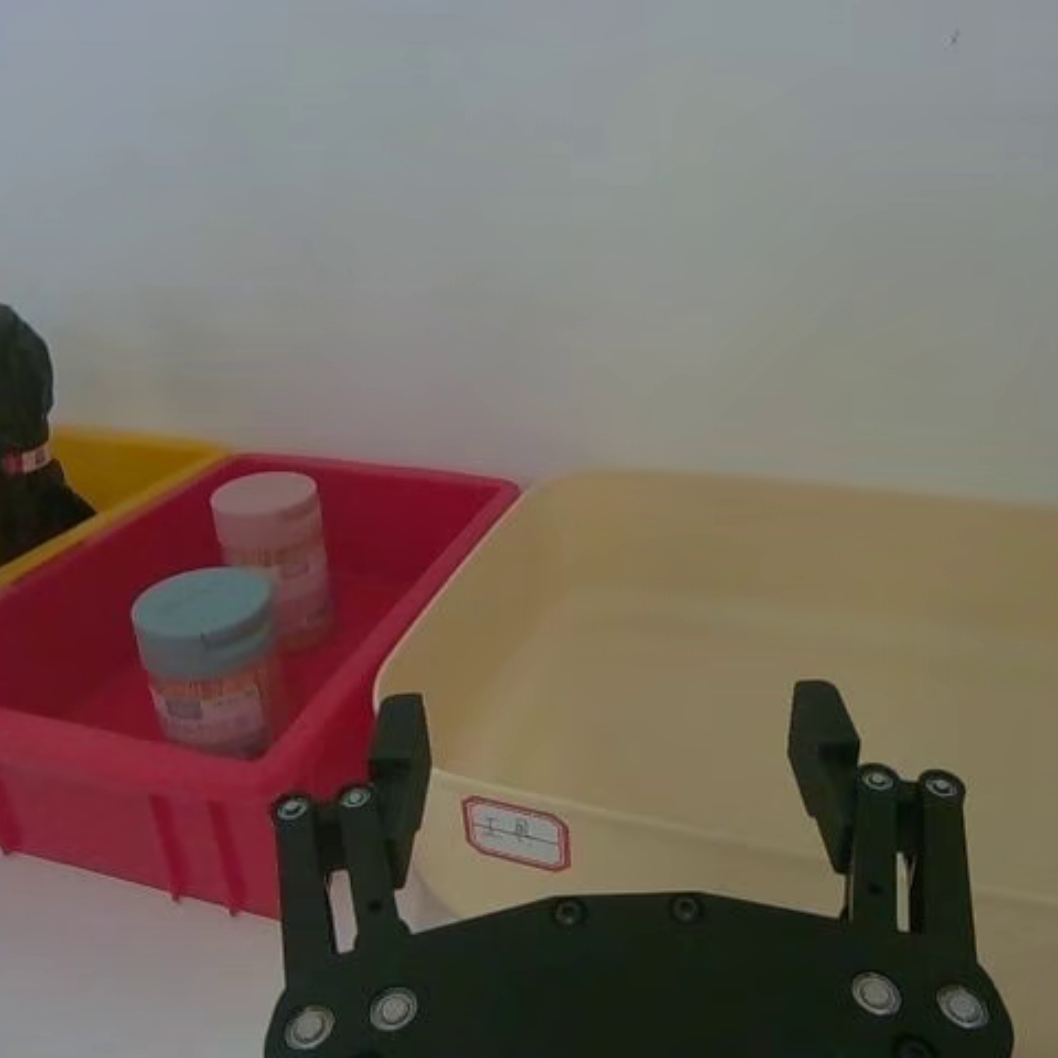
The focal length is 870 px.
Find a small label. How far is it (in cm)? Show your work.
Position in the image: (514, 834)
Endpoints: (463, 820), (570, 847)
Size in pixels = sqrt((570 - 463)**2 + (847 - 820)**2) = 110 px
True size ~ 3.0 cm
Distance from the camera = focal length * true size / size in pixels = 870 * 3.0 / 110 = 23.7 cm
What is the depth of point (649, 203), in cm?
40.3
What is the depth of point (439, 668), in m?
0.34
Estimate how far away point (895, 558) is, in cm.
43.4
